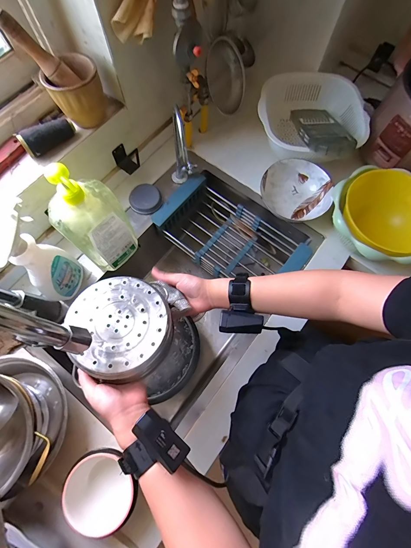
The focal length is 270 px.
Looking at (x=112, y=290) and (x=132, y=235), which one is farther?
(x=132, y=235)

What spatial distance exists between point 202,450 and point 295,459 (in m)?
0.290

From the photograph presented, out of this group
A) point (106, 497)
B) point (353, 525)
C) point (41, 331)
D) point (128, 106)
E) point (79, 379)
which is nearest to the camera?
point (353, 525)

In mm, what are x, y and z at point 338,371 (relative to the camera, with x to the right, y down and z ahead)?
(139, 102, 280)

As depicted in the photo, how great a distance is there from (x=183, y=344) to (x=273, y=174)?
1.625 ft

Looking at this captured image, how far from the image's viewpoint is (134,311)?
1.387 ft

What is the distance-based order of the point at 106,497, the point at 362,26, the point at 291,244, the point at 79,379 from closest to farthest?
the point at 79,379, the point at 106,497, the point at 291,244, the point at 362,26

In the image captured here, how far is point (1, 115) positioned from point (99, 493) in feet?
2.388

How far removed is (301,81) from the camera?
0.724m

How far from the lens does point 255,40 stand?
0.753m

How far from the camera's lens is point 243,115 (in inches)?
28.69

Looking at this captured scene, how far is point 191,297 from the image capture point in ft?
1.561

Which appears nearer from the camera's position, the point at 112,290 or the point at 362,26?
the point at 112,290

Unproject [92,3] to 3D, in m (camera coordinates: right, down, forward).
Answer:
(-0.177, -0.425, 0.420)

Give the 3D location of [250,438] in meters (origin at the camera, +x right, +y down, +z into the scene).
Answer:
(0.065, 0.238, 0.386)

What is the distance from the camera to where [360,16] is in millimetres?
780

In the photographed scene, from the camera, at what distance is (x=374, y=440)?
214 mm

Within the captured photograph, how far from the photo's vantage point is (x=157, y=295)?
1.434 feet

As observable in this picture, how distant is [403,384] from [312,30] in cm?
78.9

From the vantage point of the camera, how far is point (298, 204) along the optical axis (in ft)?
2.341

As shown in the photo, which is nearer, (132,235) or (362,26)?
(132,235)

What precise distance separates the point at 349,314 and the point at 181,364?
42.1 centimetres

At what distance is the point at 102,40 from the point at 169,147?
26.3cm
